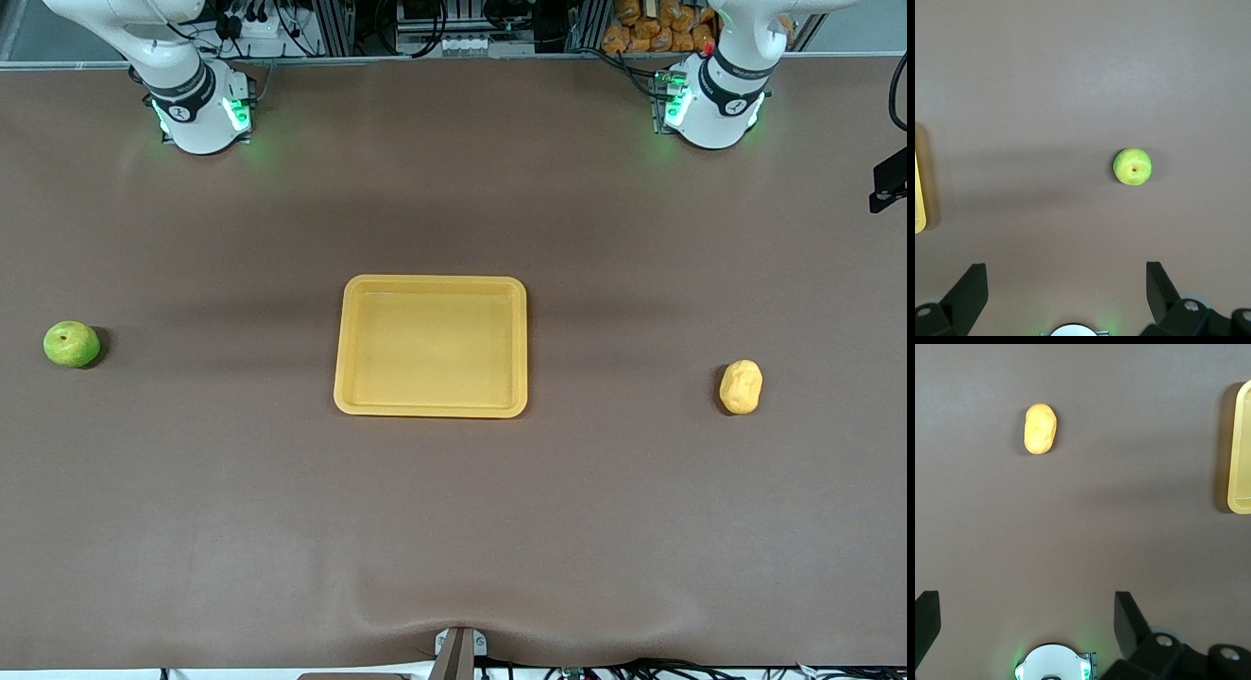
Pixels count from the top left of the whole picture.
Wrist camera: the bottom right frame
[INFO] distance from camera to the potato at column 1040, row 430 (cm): 52.1
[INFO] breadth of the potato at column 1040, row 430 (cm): 5.8
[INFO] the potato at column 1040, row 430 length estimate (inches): 3.5
